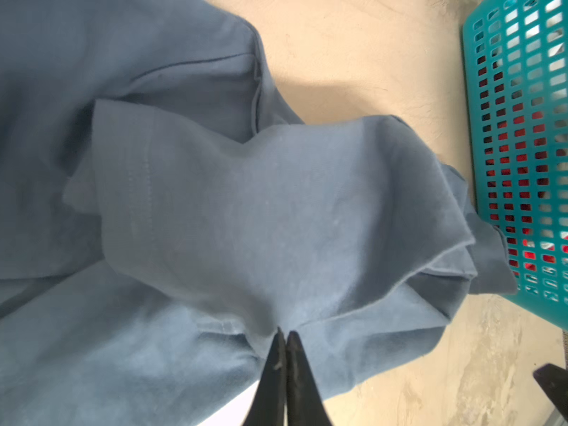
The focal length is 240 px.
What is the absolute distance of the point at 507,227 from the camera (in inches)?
9.17

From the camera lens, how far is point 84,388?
10.7cm

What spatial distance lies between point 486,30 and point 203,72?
273mm

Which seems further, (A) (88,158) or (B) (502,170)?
(B) (502,170)

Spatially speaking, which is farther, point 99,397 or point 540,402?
point 540,402

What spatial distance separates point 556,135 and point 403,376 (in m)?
0.227

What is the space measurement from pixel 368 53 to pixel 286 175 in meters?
0.158

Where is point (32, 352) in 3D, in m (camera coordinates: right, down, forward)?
(-0.103, 0.054, 0.100)

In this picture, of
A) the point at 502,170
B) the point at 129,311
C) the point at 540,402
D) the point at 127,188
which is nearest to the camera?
the point at 127,188

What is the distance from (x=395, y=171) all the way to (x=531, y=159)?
7.13 inches

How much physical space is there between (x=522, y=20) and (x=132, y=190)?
316mm

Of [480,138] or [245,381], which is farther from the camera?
[480,138]

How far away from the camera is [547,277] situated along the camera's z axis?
20.8 cm

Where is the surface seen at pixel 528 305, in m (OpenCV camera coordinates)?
(0.235, 0.082, 0.228)

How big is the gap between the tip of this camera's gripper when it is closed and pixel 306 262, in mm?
32

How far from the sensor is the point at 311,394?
0.065 meters

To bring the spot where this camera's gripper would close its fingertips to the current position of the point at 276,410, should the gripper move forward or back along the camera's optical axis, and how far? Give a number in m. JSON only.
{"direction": "back", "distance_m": 0.035}

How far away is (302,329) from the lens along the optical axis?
135 millimetres

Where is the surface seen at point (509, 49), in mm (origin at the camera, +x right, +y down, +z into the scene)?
(203, -137, 207)

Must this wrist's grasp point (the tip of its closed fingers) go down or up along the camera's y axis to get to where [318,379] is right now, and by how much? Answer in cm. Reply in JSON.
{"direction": "down", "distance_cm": 4.6}

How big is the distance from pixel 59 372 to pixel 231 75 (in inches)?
6.06

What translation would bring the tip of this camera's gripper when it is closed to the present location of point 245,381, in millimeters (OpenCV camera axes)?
(-24, 46, 51)

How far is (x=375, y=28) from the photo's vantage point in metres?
0.199

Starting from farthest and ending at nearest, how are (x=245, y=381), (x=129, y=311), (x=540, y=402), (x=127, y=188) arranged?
(x=540, y=402)
(x=245, y=381)
(x=129, y=311)
(x=127, y=188)

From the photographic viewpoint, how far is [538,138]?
0.650 ft

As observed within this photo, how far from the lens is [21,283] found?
4.11 inches

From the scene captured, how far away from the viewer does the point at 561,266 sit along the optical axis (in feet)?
0.646
